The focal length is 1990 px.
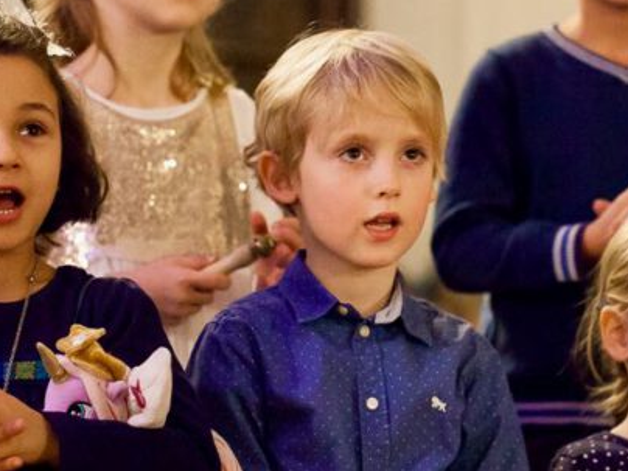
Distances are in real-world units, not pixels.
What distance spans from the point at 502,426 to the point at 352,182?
0.39 metres

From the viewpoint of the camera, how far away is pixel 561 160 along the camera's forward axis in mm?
3239

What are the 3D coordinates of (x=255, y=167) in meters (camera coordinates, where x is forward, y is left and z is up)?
(2.81, 0.08, 0.10)

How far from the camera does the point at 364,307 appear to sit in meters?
2.66

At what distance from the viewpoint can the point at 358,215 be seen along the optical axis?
2615 mm

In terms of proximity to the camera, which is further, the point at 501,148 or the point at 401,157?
the point at 501,148

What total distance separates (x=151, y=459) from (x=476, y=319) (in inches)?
120

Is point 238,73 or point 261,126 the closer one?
point 261,126

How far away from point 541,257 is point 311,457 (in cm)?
69

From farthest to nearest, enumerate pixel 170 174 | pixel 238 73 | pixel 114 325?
1. pixel 238 73
2. pixel 170 174
3. pixel 114 325

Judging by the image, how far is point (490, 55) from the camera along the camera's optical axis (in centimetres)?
332

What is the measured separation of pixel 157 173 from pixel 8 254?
0.68 m

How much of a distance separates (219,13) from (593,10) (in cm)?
202

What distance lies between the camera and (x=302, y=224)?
2.73 m

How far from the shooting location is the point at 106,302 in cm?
250

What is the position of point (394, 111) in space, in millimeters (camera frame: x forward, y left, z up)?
(2642, -107, 166)

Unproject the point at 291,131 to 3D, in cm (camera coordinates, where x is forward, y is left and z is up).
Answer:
(271, 3, 14)

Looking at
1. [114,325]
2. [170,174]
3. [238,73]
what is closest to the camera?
[114,325]

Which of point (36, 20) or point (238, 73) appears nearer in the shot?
point (36, 20)

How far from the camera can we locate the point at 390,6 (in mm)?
5496

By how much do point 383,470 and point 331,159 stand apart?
0.42 metres

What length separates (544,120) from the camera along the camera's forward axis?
10.7 feet

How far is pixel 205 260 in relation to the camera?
297 cm
